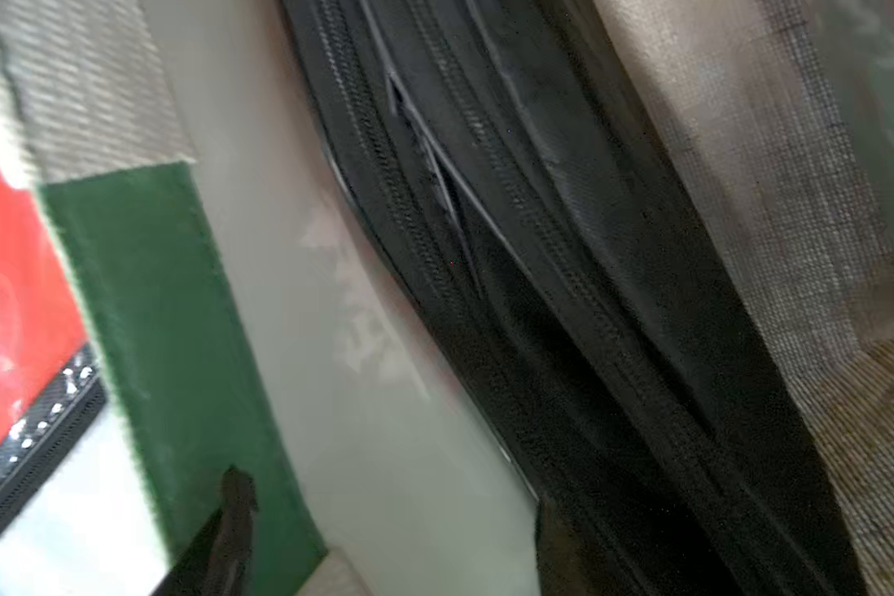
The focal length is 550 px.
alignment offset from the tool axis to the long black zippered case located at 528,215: right: 30 millimetres, up: 31 millimetres
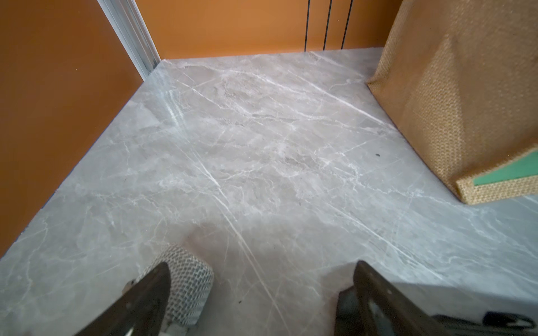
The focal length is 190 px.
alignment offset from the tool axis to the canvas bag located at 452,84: right: 161 millimetres, up: 73 millimetres
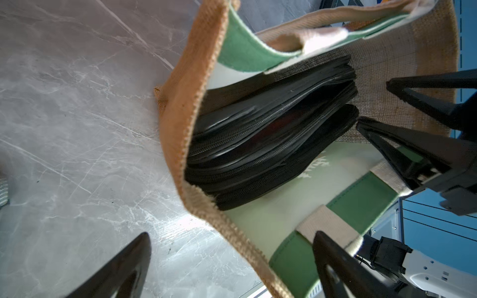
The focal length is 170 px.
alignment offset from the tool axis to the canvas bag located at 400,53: right: 206 millimetres, up: 92 millimetres
